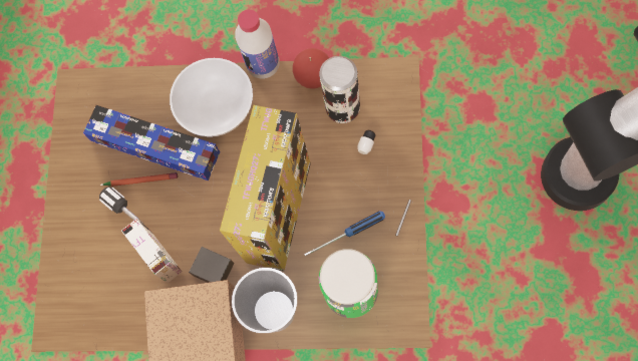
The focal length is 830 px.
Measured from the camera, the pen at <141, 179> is 4.2ft away.
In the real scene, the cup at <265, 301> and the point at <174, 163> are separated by 0.8ft, point to point.
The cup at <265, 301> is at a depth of 3.9ft.
